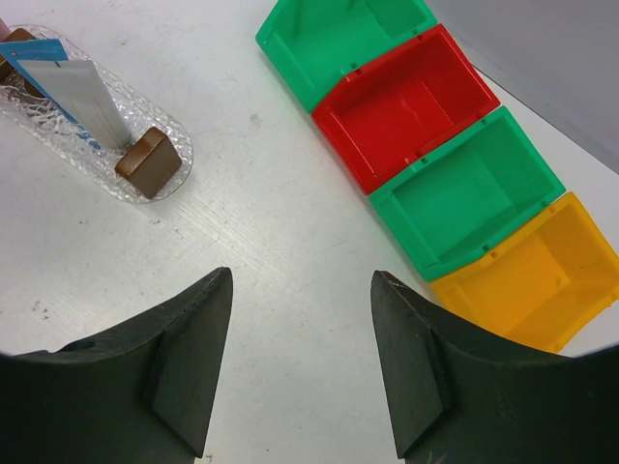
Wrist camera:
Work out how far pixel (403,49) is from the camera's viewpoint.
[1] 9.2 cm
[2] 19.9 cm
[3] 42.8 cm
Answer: 3
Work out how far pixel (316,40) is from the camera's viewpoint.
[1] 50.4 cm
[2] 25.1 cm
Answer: 1
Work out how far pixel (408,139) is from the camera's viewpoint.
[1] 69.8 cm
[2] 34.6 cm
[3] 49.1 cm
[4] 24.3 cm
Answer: 3
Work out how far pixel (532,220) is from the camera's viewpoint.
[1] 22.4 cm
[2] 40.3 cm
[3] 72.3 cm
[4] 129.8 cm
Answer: 2
